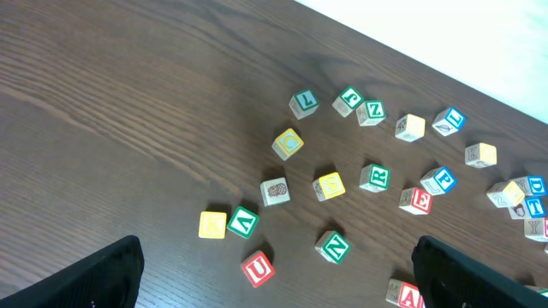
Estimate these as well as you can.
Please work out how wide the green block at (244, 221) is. approx. 2.9 centimeters
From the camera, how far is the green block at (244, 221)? approx. 34.0 centimeters
